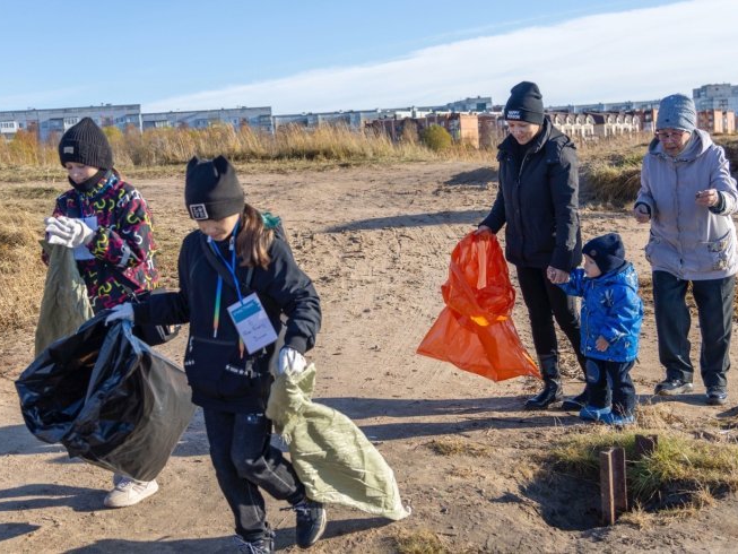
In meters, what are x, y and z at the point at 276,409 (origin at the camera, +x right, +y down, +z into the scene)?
(-0.36, 0.52, 3.41)

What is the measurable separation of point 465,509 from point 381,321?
11.9ft

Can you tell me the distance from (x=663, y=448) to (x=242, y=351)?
226 cm

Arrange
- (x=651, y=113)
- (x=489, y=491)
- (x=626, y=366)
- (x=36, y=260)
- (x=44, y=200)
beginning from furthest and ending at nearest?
1. (x=651, y=113)
2. (x=44, y=200)
3. (x=36, y=260)
4. (x=626, y=366)
5. (x=489, y=491)

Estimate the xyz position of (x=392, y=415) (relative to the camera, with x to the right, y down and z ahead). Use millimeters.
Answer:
(146, 855, 5460)

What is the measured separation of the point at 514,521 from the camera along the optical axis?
401cm

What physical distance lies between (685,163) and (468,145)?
20155 mm

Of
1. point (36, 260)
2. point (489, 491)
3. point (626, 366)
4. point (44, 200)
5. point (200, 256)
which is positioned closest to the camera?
point (200, 256)

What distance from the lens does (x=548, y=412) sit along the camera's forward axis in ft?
17.8

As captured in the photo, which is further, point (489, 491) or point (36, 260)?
point (36, 260)

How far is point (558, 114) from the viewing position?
3709 cm

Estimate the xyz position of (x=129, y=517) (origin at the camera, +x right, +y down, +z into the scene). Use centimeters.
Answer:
(-115, 116, 422)

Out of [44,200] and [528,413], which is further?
[44,200]

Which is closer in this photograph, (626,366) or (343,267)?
(626,366)

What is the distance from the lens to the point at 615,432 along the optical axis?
4920 mm

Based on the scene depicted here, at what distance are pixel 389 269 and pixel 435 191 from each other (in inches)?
166

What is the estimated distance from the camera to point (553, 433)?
16.5 ft

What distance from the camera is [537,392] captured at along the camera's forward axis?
589 cm

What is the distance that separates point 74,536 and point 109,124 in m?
57.2

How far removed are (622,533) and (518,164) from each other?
2.23 meters

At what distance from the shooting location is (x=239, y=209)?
139 inches

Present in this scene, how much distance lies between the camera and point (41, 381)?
3816mm

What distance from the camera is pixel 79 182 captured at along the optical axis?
4250 mm
